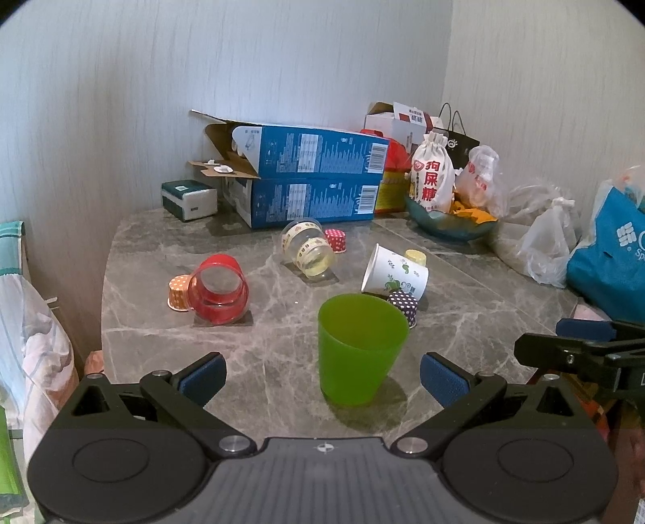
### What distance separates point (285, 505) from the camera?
4.2 cm

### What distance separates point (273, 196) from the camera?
57.1 cm

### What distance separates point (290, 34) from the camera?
60.9 cm

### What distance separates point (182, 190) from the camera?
58.7 cm

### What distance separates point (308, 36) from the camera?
63.6 cm

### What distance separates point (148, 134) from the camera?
57.0 cm

